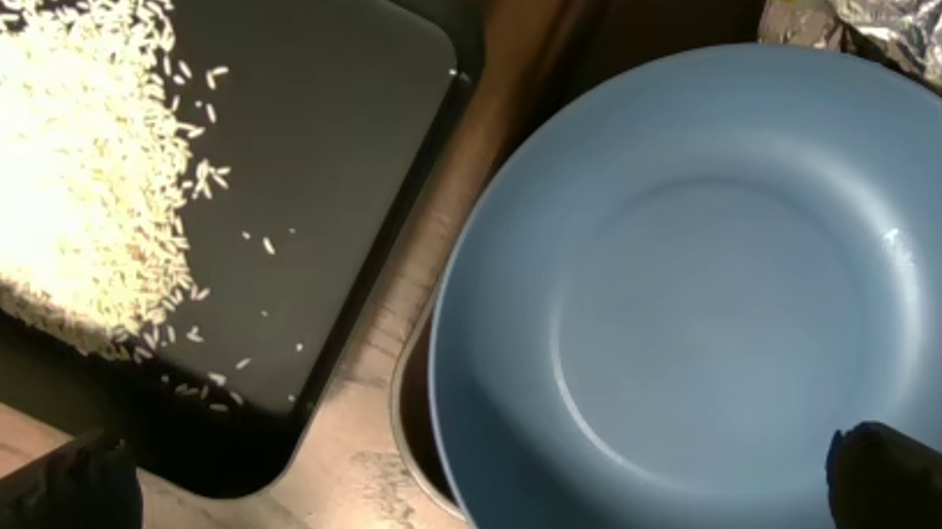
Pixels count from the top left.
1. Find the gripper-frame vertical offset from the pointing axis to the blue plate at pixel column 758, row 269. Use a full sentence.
The up/down move of the end effector in its own frame that lines it up with the blue plate at pixel column 758, row 269 is 7.1 cm down.
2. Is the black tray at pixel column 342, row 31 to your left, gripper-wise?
yep
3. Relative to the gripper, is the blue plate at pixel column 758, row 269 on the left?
nope
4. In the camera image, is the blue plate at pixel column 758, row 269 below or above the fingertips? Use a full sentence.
In the camera image, the blue plate at pixel column 758, row 269 is above the fingertips.
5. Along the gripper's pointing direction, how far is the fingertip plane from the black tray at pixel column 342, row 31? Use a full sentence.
The black tray at pixel column 342, row 31 lies ahead of the gripper tips, along the gripper axis, by 20.2 cm.
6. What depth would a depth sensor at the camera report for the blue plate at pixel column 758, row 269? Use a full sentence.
From the look of it, the blue plate at pixel column 758, row 269 is 27.7 cm from the camera.
